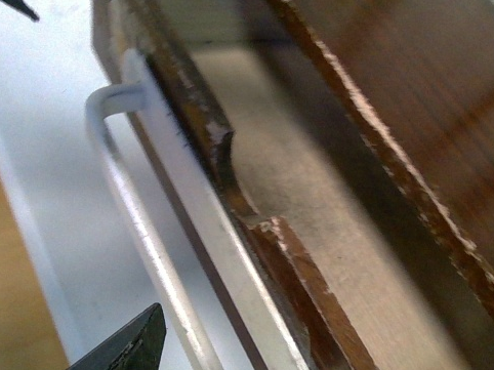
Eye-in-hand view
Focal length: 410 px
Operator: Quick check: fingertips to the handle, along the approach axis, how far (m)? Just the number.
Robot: 0.119
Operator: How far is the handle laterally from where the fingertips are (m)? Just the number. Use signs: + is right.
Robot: -0.090
